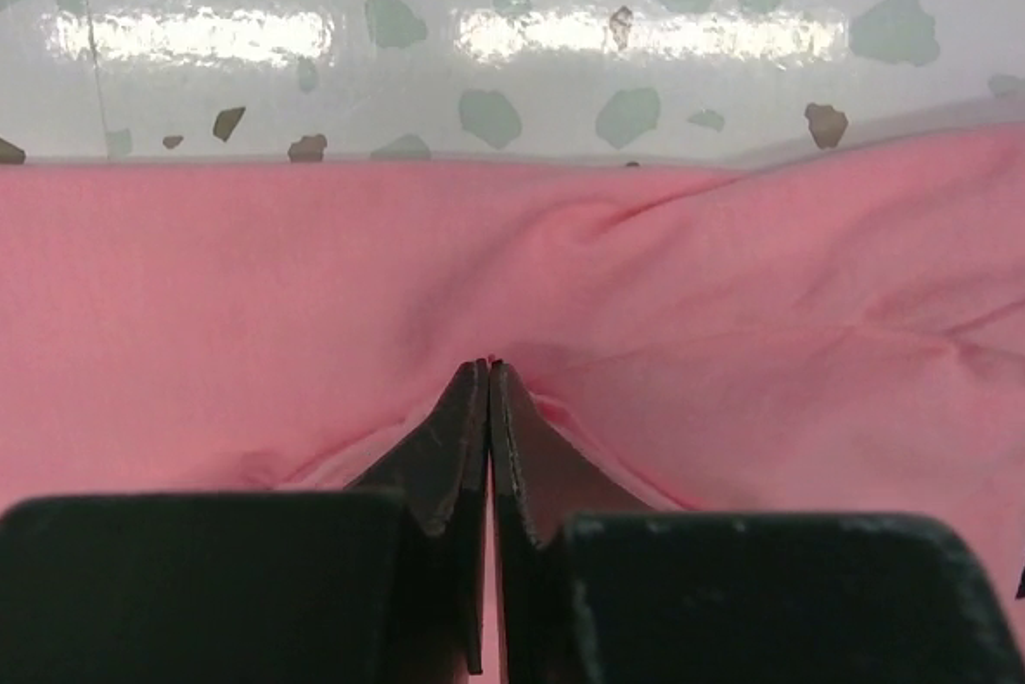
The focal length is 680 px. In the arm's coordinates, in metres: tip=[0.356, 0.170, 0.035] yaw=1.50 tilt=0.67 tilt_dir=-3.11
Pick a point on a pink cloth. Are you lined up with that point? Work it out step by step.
Pink cloth: pixel (805, 336)
Where the gripper would land, going straight down: (495, 358)
Gap right in the image ≈ 0.073 m
Gap up in the image ≈ 0.008 m
Image right, in the arm's axes = (cos(yaw), sin(yaw)) = (cos(1.50), sin(1.50)) = (0.071, 0.997)
Image up, in the arm's axes = (-sin(yaw), cos(yaw)) = (-0.997, 0.071)
Move = gap right × image right + gap up × image up = 0.073 × (0.071, 0.997) + 0.008 × (-0.997, 0.071) = (-0.003, 0.073) m
New position = tip + move = (0.356, 0.170) + (-0.003, 0.073) = (0.353, 0.243) m
Length of the move = √((-0.003)² + 0.073²) = 0.073 m
Lined up (within 0.02 m)? 0.073 ≥ 0.02, so no
